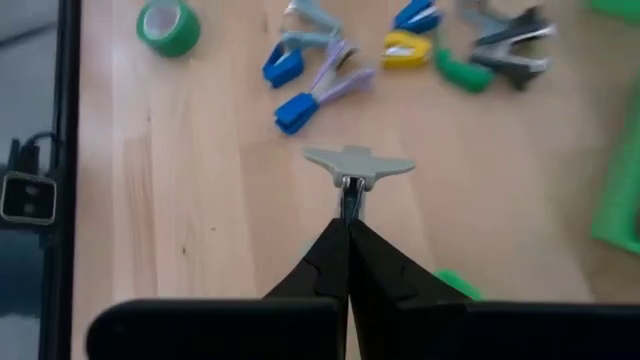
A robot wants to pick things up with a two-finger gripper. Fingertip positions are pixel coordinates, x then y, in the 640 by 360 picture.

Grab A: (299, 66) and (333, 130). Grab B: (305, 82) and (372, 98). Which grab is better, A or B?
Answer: B

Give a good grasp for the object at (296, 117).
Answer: [[304, 83], [374, 98]]

